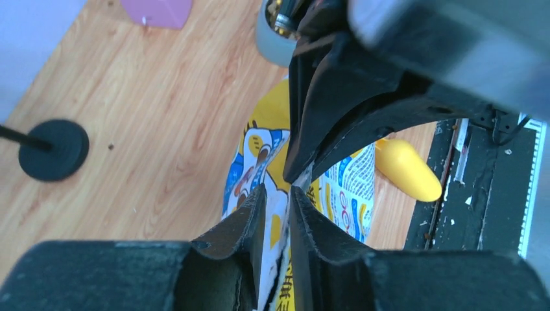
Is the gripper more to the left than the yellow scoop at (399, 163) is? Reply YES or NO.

YES

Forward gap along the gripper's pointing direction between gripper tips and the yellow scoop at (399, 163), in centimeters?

17.4 cm

